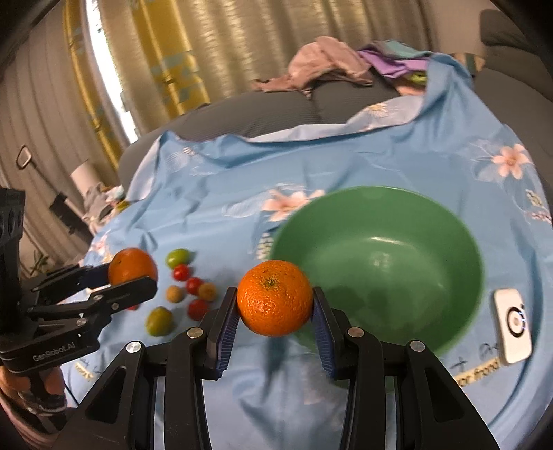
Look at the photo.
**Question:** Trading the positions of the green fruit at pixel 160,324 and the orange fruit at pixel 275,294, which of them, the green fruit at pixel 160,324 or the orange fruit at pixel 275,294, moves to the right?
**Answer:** the green fruit

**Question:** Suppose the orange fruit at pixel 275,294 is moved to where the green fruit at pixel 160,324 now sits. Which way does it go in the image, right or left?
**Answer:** left

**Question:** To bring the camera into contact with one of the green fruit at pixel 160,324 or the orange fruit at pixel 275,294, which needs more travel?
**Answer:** the green fruit

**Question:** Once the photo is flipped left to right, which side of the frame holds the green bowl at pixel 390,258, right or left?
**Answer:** left

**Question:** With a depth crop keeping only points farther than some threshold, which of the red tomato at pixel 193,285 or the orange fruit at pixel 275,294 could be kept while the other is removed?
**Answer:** the red tomato

